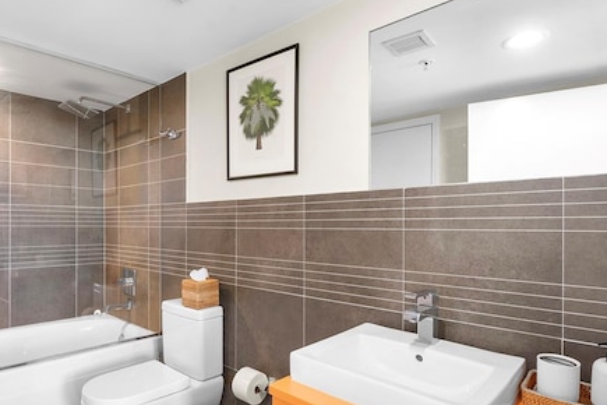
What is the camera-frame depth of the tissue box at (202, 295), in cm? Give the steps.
Opposite edges: (181, 294), (219, 294)
Actual span across the view ≈ 22.0 cm
Span in the image = 219 - 181 = 38 px
Focal length ≈ 390 px
Distance = focal length * actual span / span in the image = 390 * 22.0 / 38 = 225.8 cm
